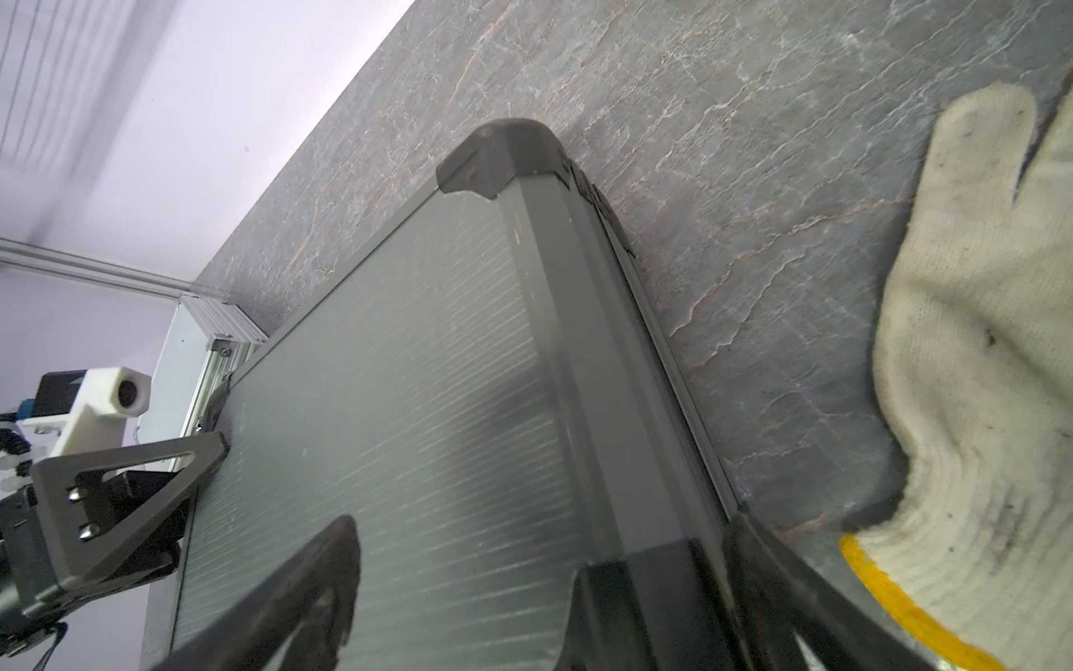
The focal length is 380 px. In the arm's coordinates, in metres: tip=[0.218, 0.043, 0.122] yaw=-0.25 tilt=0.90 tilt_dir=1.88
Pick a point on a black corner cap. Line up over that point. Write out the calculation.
Black corner cap: pixel (512, 147)
Where the gripper would land: (551, 537)
Offset right in the image ≈ -0.020 m
Offset up in the image ≈ 0.123 m
Image right, in the arm's axes = (cos(yaw), sin(yaw)) = (cos(-0.25), sin(-0.25)) = (0.969, -0.247)
Image up, in the arm's axes = (-sin(yaw), cos(yaw)) = (0.247, 0.969)
Move = offset right · image right + offset up · image up = -0.020 · (0.969, -0.247) + 0.123 · (0.247, 0.969) = (0.011, 0.124) m
Goal = tip + move = (0.218, 0.043) + (0.011, 0.124) = (0.229, 0.167) m
Distance to move = √(0.011² + 0.124²) = 0.124 m
Lined up to begin with (within 0.02 m)? 0.124 ≥ 0.02, so no
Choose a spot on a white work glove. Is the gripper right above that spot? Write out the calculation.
White work glove: pixel (967, 567)
Where the gripper would land: (551, 537)
Offset right in the image ≈ 0.096 m
Offset up in the image ≈ -0.013 m
Image right, in the arm's axes = (cos(yaw), sin(yaw)) = (cos(-0.25), sin(-0.25)) = (0.969, -0.247)
Image up, in the arm's axes = (-sin(yaw), cos(yaw)) = (0.247, 0.969)
Move = offset right · image right + offset up · image up = 0.096 · (0.969, -0.247) + (-0.013) · (0.247, 0.969) = (0.090, -0.036) m
Goal = tip + move = (0.218, 0.043) + (0.090, -0.036) = (0.308, 0.007) m
Distance to move = √(0.090² + (-0.036)²) = 0.097 m
Lined up (within 0.02 m)? 0.097 ≥ 0.02, so no
